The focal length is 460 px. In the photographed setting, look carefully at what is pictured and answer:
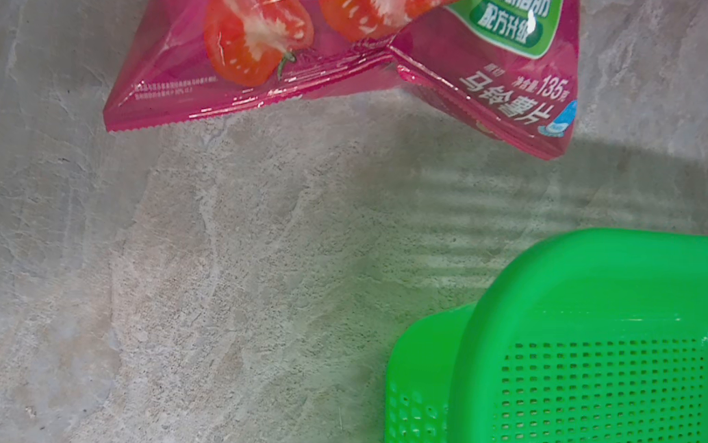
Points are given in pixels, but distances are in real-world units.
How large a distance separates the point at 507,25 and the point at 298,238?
0.115m

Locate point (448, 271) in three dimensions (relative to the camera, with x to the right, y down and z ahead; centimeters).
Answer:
(5.1, 3.0, 28.7)

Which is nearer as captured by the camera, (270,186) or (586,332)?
(270,186)

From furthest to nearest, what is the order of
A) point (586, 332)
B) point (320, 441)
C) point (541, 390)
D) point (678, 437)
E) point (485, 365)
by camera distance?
point (678, 437) > point (586, 332) > point (541, 390) > point (320, 441) > point (485, 365)

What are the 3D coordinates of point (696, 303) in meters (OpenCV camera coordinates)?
(0.220, 0.056, 0.366)

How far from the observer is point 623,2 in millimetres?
384

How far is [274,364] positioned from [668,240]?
16.9 cm

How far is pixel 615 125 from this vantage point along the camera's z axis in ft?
1.223

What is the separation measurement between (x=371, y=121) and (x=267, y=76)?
95 mm

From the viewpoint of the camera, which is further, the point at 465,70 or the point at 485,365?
the point at 465,70

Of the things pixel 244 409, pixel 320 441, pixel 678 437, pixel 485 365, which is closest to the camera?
pixel 485 365

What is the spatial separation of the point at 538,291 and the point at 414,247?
0.330ft

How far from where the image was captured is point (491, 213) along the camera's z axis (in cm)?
30.9

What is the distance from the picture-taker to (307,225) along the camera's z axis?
0.242 m

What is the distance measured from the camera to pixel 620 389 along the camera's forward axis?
352 mm

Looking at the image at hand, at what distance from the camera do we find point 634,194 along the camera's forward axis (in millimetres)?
379

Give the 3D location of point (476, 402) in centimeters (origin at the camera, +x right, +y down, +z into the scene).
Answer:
(4.1, 5.9, 16.4)

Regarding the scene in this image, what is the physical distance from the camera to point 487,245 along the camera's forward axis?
305 mm

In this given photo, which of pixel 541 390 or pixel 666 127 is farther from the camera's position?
pixel 666 127

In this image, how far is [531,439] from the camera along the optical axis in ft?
1.006

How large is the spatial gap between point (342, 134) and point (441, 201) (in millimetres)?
72

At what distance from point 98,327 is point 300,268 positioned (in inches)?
4.06

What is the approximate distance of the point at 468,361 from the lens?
0.553 feet
